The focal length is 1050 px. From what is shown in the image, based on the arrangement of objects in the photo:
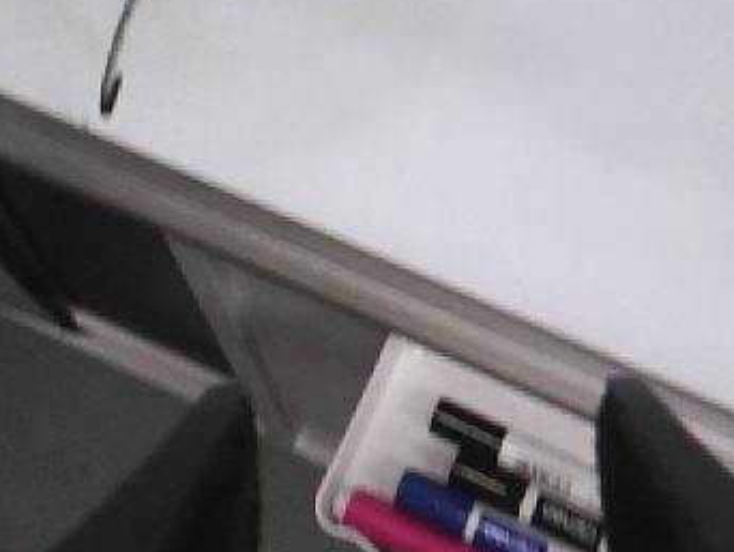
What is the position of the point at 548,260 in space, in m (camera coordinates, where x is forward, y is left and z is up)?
(0.281, -0.049, 0.004)

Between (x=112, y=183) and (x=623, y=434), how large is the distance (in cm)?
25.1

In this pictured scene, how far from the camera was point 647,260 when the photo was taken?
0.881 feet

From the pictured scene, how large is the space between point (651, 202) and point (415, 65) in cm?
7.1

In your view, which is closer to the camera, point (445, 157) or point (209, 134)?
point (445, 157)

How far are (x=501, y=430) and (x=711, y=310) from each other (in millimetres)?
179

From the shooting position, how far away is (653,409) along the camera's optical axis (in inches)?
4.25

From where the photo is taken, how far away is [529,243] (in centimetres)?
28.1

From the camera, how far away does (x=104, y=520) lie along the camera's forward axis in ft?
0.29

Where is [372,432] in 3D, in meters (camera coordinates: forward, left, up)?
(0.438, -0.003, -0.063)

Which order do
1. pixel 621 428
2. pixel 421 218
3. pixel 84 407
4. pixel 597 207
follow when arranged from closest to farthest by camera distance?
pixel 621 428 < pixel 597 207 < pixel 421 218 < pixel 84 407

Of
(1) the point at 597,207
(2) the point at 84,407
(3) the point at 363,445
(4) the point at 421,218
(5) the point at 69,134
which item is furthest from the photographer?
(2) the point at 84,407

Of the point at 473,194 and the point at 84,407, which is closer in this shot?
the point at 473,194

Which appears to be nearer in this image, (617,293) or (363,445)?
(617,293)

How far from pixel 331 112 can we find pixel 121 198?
0.08 meters

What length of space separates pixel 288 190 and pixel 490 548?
18.6cm

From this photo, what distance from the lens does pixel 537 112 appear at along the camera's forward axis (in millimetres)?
265

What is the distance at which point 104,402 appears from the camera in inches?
46.72

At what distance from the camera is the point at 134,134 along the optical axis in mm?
319

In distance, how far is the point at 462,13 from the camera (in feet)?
0.86

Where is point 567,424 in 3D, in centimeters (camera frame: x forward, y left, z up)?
(43.2, -8.2, -6.0)

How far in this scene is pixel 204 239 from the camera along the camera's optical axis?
1.047 feet
